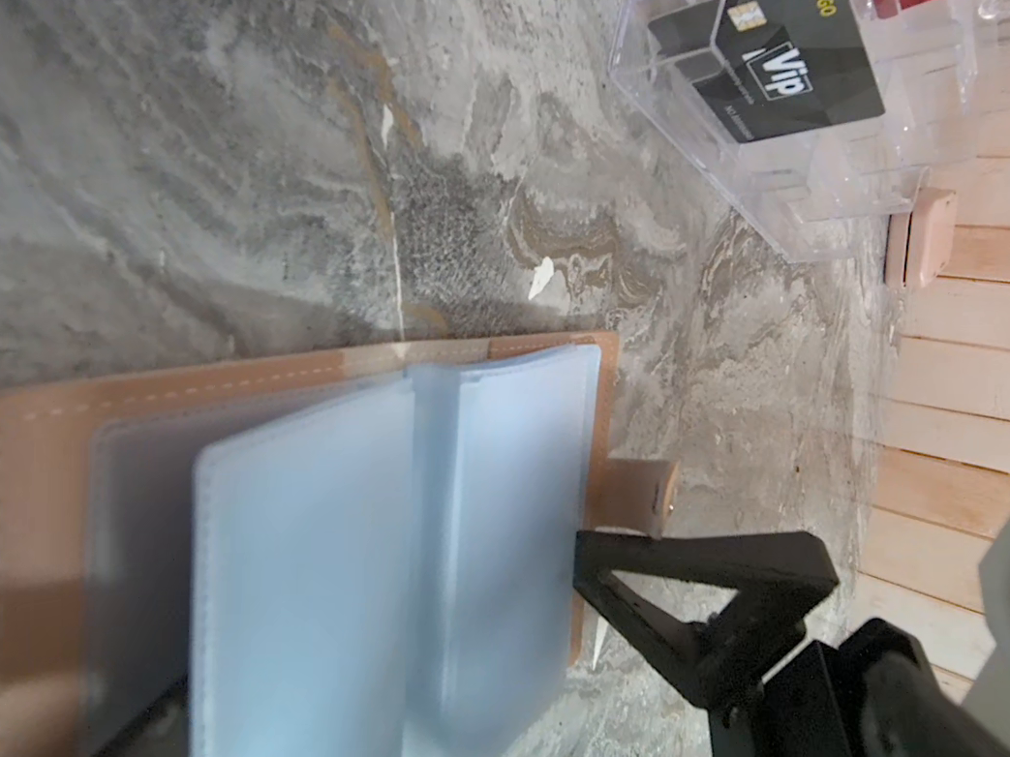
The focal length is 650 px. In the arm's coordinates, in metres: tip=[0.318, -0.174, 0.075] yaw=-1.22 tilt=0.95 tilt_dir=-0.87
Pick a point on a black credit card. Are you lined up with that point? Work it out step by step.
Black credit card: pixel (796, 80)
Spot straight below the gripper: (353, 584)
Gap right in the image ≈ 0.164 m
Gap up in the image ≈ 0.101 m
Image right, in the arm's axes = (cos(yaw), sin(yaw)) = (cos(-1.22), sin(-1.22)) = (0.344, -0.939)
Image up, in the arm's axes = (-sin(yaw), cos(yaw)) = (0.939, 0.344)
Move = gap right × image right + gap up × image up = 0.164 × (0.344, -0.939) + 0.101 × (0.939, 0.344) = (0.151, -0.119) m
Goal = tip + move = (0.318, -0.174) + (0.151, -0.119) = (0.469, -0.293) m
Length of the move = √(0.151² + (-0.119)²) = 0.192 m
Lined up (within 0.02 m)? 0.192 ≥ 0.02, so no
